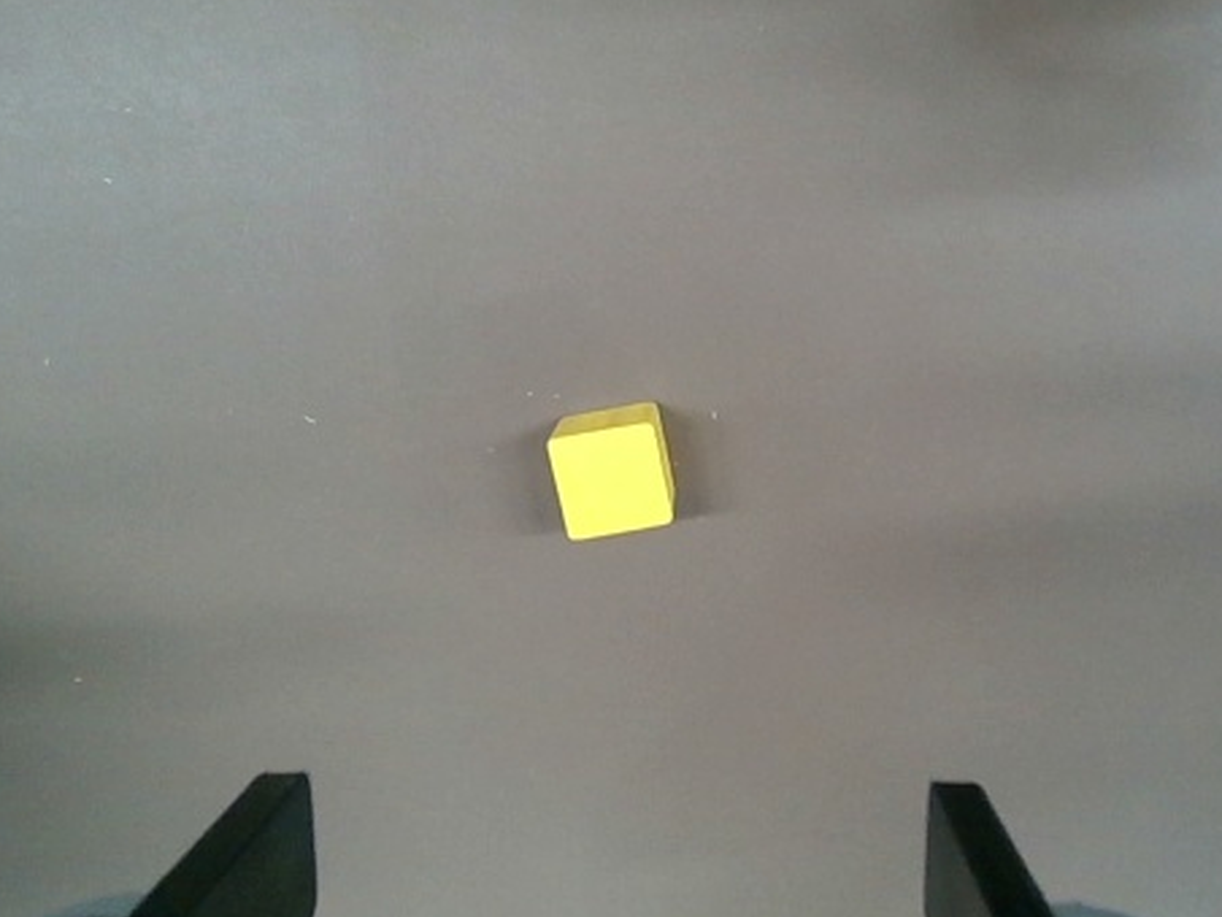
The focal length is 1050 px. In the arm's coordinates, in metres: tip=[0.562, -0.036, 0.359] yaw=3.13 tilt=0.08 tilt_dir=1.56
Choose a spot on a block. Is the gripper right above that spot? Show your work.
Block: pixel (615, 472)
Where the gripper would land: (669, 406)
Gap right in the image ≈ -0.024 m
Gap up in the image ≈ -0.021 m
Image right, in the arm's axes = (cos(yaw), sin(yaw)) = (cos(3.13), sin(3.13)) = (-1.000, 0.012)
Image up, in the arm's axes = (-sin(yaw), cos(yaw)) = (-0.012, -1.000)
Move = gap right × image right + gap up × image up = -0.024 × (-1.000, 0.012) + (-0.021) × (-0.012, -1.000) = (0.024, 0.021) m
Goal = tip + move = (0.562, -0.036) + (0.024, 0.021) = (0.586, -0.015) m
Length of the move = √(0.024² + 0.021²) = 0.032 m
Lined up (within 0.02 m)? 0.032 ≥ 0.02, so no
